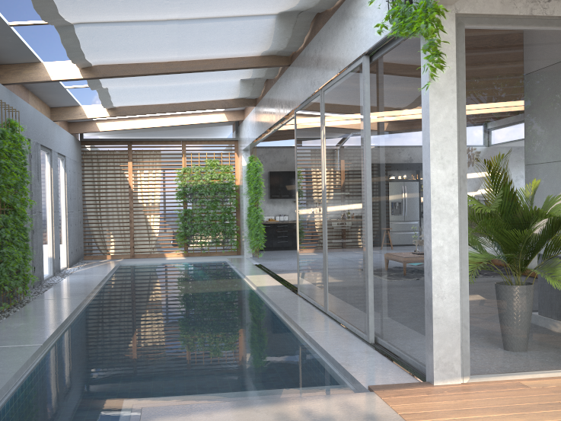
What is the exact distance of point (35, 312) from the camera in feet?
28.5

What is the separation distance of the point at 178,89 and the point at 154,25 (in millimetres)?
4515

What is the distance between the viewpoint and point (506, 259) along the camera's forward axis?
16.2 feet

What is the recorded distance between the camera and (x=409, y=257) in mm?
5515

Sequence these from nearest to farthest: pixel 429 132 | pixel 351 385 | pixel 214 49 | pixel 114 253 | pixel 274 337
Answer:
pixel 429 132 < pixel 351 385 < pixel 274 337 < pixel 214 49 < pixel 114 253

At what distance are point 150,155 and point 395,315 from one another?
528 inches

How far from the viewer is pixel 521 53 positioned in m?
4.96

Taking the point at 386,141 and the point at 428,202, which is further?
the point at 386,141

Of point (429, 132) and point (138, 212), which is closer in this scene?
point (429, 132)

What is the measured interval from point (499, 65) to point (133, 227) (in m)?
14.0

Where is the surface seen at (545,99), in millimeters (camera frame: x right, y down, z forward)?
(1960, -822, 4992)

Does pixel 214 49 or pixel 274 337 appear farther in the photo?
pixel 214 49

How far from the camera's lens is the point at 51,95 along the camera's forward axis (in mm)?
12347

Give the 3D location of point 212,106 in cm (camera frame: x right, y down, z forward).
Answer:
(-142, -219, 1422)

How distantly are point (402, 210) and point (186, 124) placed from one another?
455 inches

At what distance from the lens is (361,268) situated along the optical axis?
6.64 metres

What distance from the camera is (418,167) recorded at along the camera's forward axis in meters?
5.29

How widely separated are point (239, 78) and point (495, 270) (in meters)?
7.42

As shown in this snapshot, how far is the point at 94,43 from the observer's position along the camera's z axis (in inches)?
334

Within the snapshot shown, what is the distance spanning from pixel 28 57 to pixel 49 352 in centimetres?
457

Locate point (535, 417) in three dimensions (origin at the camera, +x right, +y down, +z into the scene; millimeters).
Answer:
(1536, 1247, 4051)

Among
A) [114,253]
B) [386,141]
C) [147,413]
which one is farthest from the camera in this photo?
[114,253]

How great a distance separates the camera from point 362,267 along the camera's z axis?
6588 millimetres
